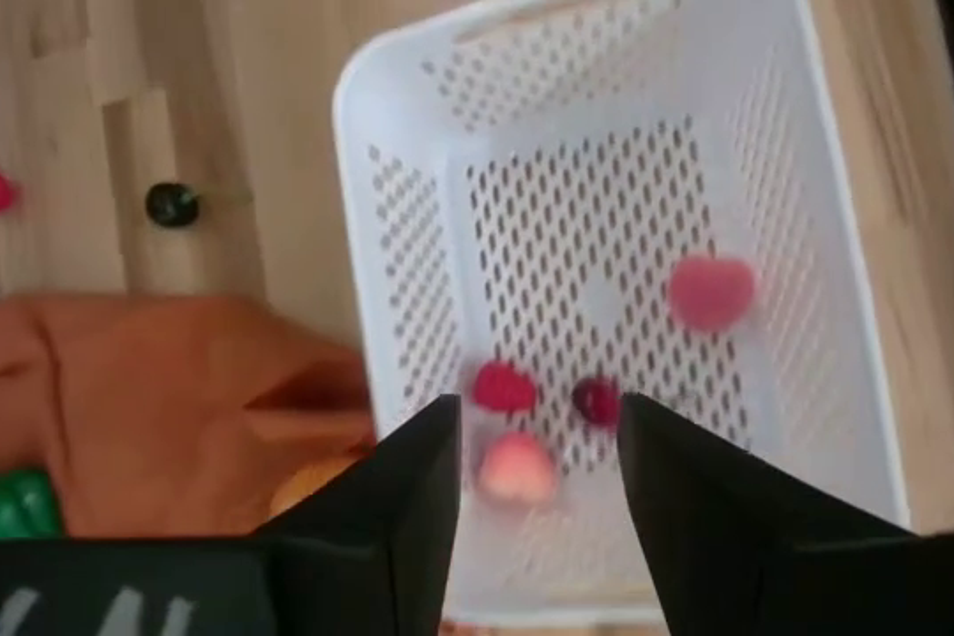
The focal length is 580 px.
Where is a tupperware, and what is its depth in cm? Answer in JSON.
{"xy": [626, 265], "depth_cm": 25.1}
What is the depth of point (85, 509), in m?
0.31
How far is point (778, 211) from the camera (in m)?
0.20
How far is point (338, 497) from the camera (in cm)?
6.7
